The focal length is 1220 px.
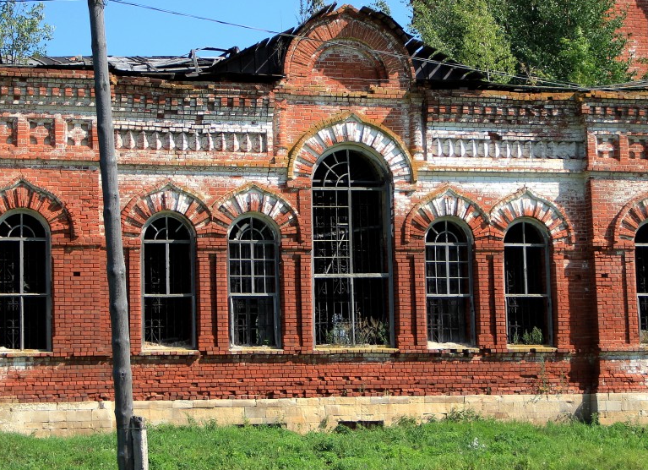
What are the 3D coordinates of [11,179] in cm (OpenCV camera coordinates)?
(-514, -91, 2000)

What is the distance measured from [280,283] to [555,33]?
520 inches

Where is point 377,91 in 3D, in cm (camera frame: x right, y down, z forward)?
(95, -257, 2186)

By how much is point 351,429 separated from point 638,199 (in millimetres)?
6863

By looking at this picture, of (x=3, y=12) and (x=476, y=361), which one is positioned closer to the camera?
(x=476, y=361)

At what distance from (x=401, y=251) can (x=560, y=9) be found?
11806 mm

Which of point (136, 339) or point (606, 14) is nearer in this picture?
point (136, 339)

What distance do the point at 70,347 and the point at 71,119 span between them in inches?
149

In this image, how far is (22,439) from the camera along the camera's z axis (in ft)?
60.5

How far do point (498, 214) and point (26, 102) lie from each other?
8.48 metres

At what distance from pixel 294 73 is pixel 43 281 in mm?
5668

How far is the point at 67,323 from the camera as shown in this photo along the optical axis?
787 inches

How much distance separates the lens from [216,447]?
59.2ft

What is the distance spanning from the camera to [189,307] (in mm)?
20900

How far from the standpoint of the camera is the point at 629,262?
22423 millimetres

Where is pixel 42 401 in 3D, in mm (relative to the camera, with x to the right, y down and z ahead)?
(-4542, 2694, 19692)

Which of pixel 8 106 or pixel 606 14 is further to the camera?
pixel 606 14

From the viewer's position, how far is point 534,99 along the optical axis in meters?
22.4

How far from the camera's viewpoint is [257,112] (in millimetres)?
21256

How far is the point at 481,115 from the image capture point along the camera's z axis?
72.8ft

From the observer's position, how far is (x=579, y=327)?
73.0 ft
